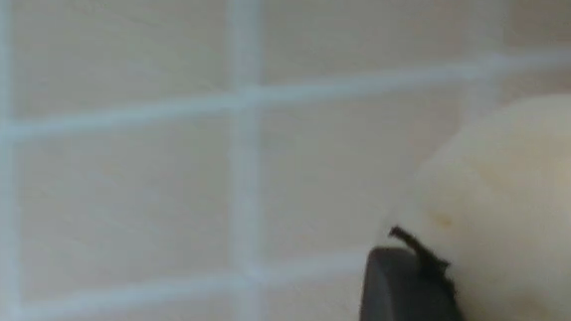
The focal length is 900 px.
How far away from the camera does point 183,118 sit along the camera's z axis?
0.18m

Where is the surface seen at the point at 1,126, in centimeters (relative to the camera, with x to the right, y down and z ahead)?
(-5.6, -0.7, 17.4)

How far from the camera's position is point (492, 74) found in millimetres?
192

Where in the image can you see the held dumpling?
(527, 174)

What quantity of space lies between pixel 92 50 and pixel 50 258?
0.143ft

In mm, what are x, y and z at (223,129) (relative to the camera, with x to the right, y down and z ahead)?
(-13, -6, 183)

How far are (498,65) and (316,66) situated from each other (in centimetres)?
3.8

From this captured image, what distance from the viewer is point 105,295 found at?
0.606 ft

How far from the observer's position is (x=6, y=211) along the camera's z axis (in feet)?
0.58

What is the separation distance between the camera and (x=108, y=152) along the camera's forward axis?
179mm

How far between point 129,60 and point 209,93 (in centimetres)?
1.8

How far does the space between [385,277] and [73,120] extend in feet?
0.29

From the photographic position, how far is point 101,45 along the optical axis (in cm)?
17.5

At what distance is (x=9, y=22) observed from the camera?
0.558ft

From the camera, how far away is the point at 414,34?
0.19 m
